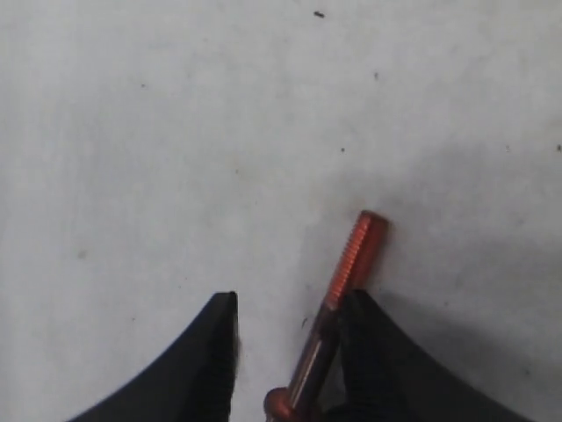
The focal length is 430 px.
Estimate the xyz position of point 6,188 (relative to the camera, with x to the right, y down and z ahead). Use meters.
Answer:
(-0.139, -0.001, 0.216)

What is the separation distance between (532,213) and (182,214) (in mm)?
115

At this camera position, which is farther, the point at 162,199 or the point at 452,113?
the point at 162,199

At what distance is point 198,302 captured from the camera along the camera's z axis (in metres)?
0.16

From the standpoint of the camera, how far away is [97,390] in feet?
0.62

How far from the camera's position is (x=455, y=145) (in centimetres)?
11.6

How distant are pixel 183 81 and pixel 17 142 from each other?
4.21 inches

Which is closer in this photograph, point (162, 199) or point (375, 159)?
point (375, 159)

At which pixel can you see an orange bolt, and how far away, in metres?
(344,283), 0.117 metres

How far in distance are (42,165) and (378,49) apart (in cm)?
16.2

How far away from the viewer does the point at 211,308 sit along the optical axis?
0.317 feet

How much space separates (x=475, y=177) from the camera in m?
0.11

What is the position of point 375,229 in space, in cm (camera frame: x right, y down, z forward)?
(2.5, 1.1, 12.1)

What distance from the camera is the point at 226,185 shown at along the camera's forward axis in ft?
0.50

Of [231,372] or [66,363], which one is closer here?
[231,372]

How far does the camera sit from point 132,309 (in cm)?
17.8

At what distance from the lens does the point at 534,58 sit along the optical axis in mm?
106

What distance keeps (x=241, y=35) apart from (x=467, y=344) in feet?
0.39
